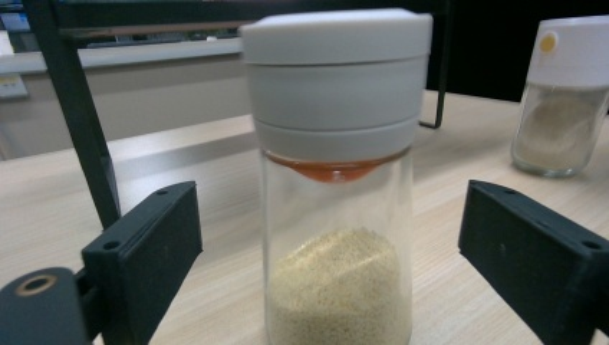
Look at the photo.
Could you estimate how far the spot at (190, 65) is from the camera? About 52.7 inches
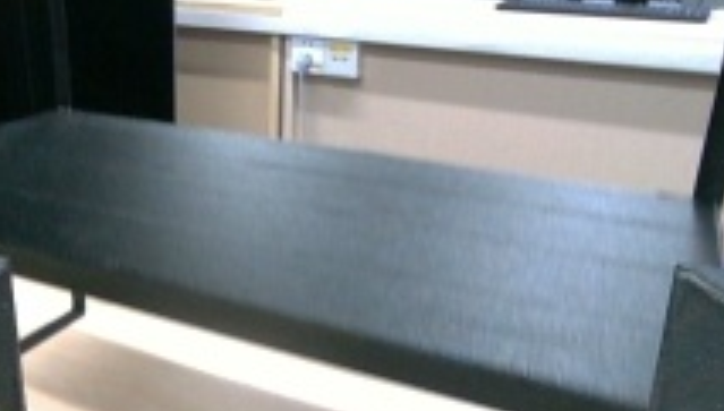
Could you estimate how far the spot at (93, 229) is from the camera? About 10.8 inches
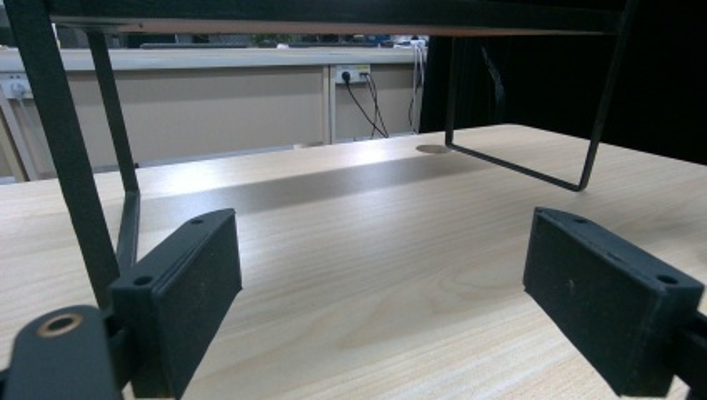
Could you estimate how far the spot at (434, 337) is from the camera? About 8.9 inches
